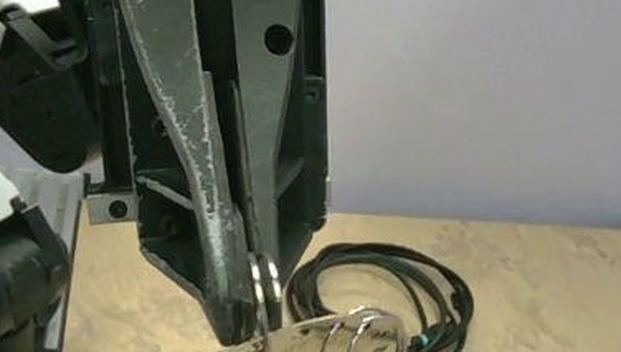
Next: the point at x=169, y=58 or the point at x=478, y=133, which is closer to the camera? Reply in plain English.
Of the point at x=478, y=133 and the point at x=169, y=58, the one nearer the lens is the point at x=169, y=58.

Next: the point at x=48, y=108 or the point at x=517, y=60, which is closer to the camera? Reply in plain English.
Of the point at x=517, y=60 and the point at x=48, y=108, the one nearer the lens is the point at x=48, y=108.

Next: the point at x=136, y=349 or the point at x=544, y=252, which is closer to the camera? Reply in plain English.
Of the point at x=544, y=252 and the point at x=136, y=349, the one nearer the lens is the point at x=136, y=349.

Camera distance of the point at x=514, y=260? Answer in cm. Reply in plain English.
The point at x=514, y=260 has a depth from the camera of 81.2cm.

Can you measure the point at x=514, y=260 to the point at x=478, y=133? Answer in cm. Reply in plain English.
Measured in 3D, the distance from the point at x=514, y=260 to the point at x=478, y=133 is 15.0cm.

